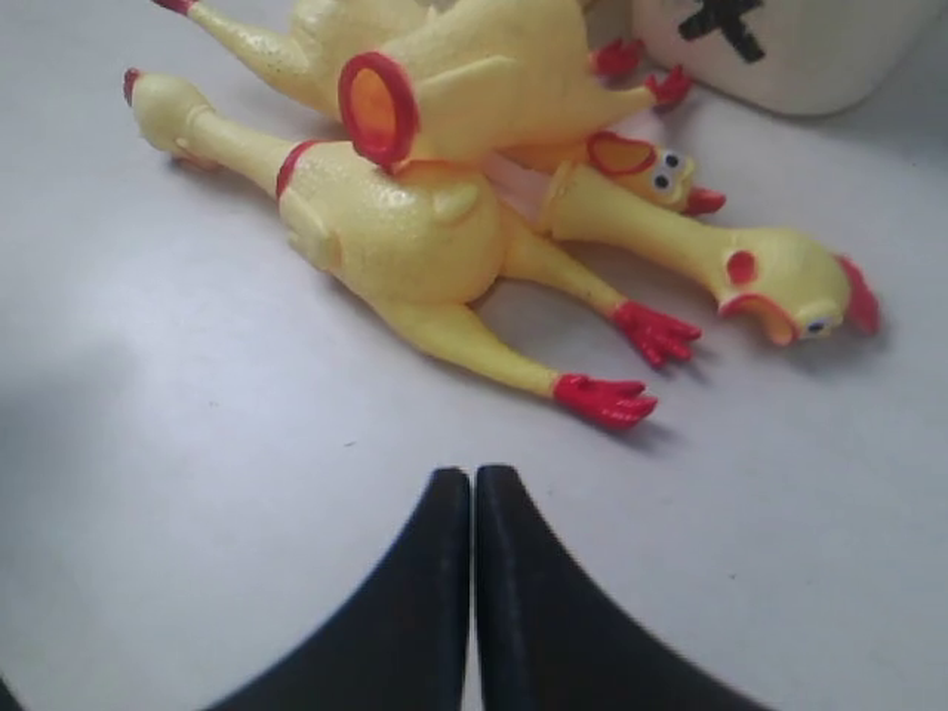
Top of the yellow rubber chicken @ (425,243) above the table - 82 millimeters
